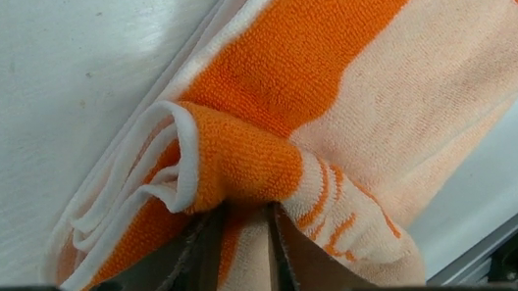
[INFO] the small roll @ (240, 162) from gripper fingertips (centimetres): 3
